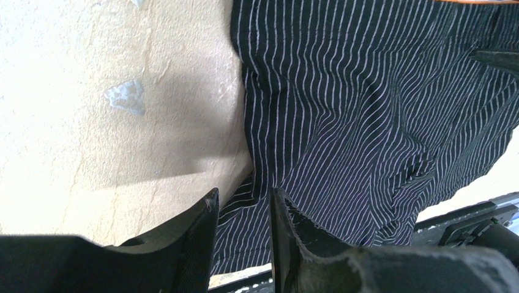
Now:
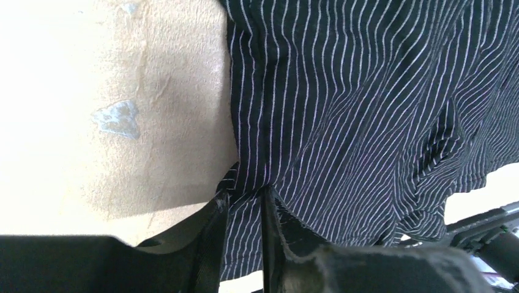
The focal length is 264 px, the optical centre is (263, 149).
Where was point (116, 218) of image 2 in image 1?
[123, 189]
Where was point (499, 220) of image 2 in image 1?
[489, 213]
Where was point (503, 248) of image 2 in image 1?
[495, 241]
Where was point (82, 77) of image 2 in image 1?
[98, 58]
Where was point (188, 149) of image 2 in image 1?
[187, 126]
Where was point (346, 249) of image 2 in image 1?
on the gripper
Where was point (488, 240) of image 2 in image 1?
[480, 232]
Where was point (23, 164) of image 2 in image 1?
[46, 135]
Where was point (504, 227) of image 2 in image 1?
[494, 219]
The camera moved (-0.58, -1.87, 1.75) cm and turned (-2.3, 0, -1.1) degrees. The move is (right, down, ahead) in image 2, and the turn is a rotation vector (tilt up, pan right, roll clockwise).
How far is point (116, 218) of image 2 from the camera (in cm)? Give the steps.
Same point in image 1: (123, 189)
Lens distortion: small
Corrected for the turn = (123, 189) rotated by (2.3, 0, 1.1) degrees = (123, 176)
Shift in y = 176 - 218 = -42 px
Pixels from centre = 176 - 149 = 27 px
Depth = (focal length × move down - pixels from centre × move ahead) / shift = (264 × (-1.87) - 27 × 1.75) / (-42) = (-493.68 - 47.25) / (-42) = -540.93 / (-42) = 12.9 cm
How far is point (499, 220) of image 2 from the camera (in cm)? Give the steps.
Same point in image 1: (489, 213)
Lens distortion: small
Corrected for the turn = (489, 213) rotated by (2.3, 0, 1.1) degrees = (486, 206)
Shift in y = 206 - 220 = -14 px
Pixels from centre = 206 - 149 = 57 px
Depth = (focal length × move down - pixels from centre × move ahead) / shift = (264 × (-1.87) - 57 × 1.75) / (-14) = (-493.68 - 99.75) / (-14) = -593.43 / (-14) = 42.4 cm
